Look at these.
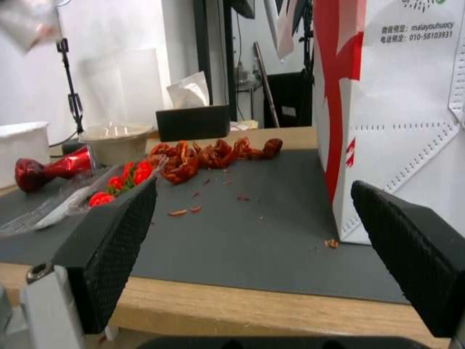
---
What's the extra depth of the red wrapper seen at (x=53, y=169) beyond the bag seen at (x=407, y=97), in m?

0.273 m

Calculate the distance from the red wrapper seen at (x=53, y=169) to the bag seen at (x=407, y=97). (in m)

0.606 m

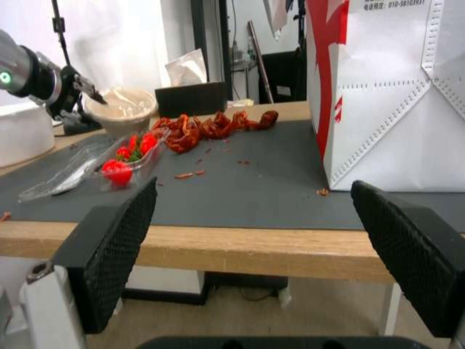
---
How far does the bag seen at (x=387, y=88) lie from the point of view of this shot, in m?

0.257 m

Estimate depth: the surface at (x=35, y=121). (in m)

0.560 m

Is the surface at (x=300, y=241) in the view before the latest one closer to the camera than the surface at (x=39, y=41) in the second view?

yes

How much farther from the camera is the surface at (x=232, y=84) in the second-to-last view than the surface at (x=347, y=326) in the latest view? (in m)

0.347 m

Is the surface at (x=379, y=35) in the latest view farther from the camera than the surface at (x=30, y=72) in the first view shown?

no

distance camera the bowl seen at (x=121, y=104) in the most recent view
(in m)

0.620 m

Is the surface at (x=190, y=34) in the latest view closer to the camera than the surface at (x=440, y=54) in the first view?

no

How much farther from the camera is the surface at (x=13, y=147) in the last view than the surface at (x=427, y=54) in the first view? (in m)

0.330 m

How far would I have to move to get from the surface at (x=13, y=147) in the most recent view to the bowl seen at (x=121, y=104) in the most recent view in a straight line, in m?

0.242 m

